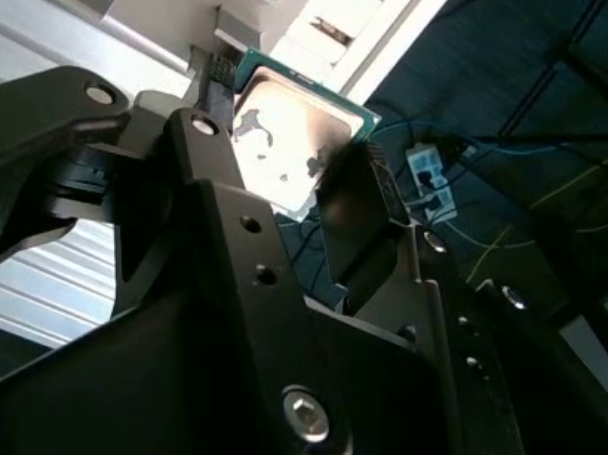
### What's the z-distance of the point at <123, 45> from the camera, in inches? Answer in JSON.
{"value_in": 15.5}

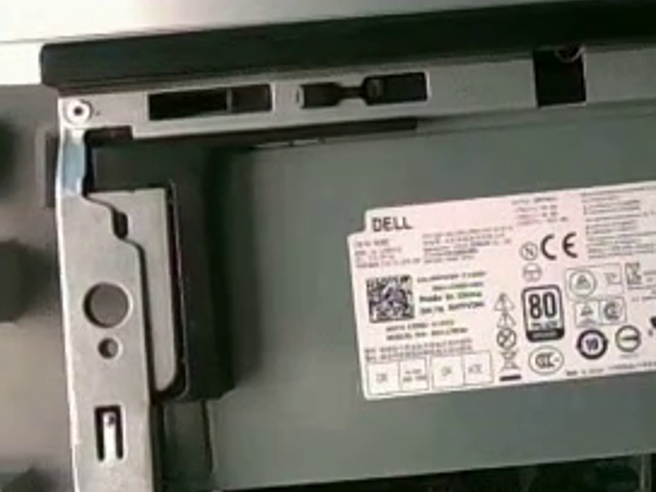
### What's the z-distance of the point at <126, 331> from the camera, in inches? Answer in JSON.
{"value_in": 8.2}

